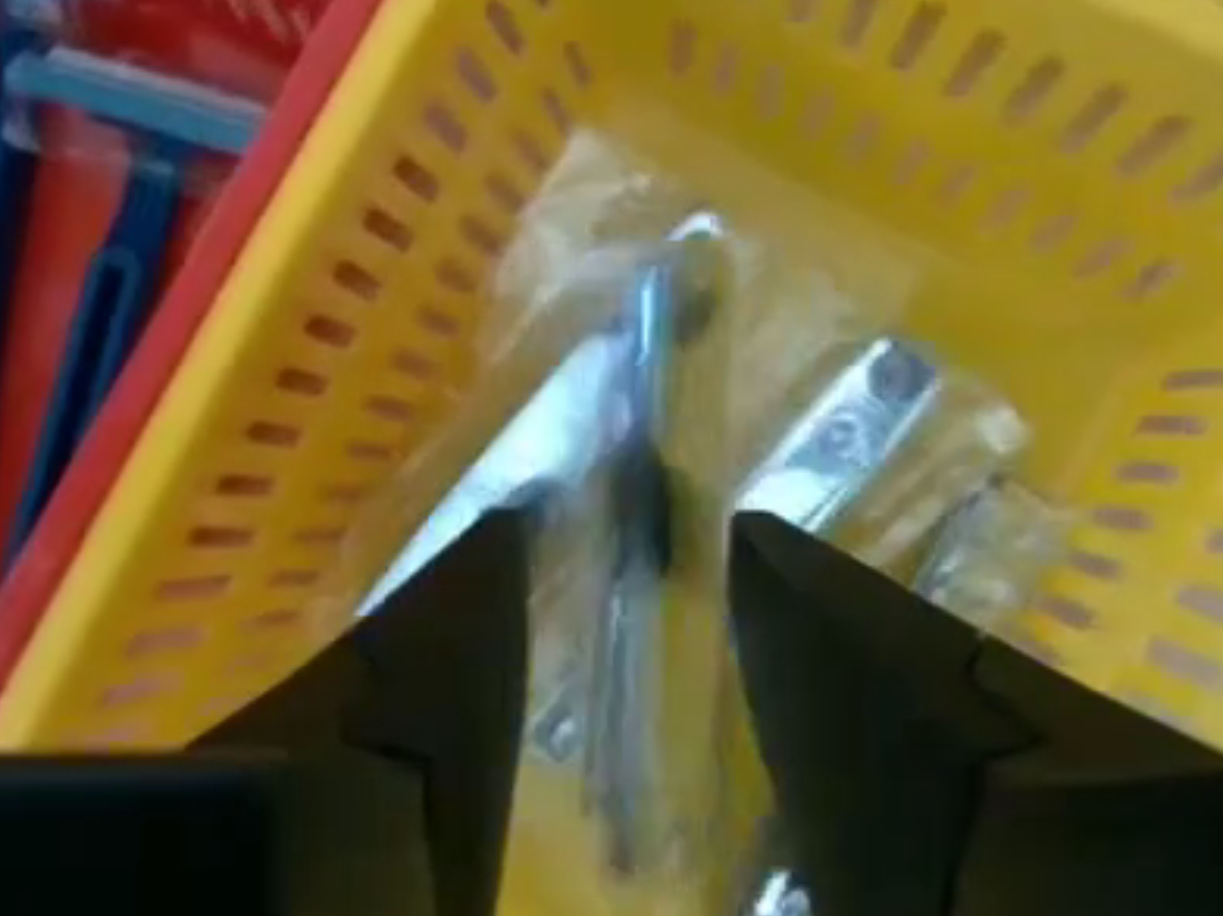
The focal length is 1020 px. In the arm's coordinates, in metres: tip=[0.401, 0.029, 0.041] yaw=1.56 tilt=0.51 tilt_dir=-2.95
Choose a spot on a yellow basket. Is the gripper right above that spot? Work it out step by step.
Yellow basket: at (1205, 226)
Spot straight below the gripper: (644, 558)
Offset right in the image ≈ 0.067 m
Offset up in the image ≈ 0.039 m
Image right, in the arm's axes = (cos(yaw), sin(yaw)) = (cos(1.56), sin(1.56)) = (0.011, 1.000)
Image up, in the arm's axes = (-sin(yaw), cos(yaw)) = (-1.000, 0.011)
Move = offset right × image right + offset up × image up = 0.067 × (0.011, 1.000) + 0.039 × (-1.000, 0.011) = (-0.038, 0.067) m
Target = tip + move = (0.401, 0.029) + (-0.038, 0.067) = (0.363, 0.096) m
Length of the move = √((-0.038)² + 0.067²) = 0.077 m
Lined up (within 0.02 m)? 0.077 ≥ 0.02, so no
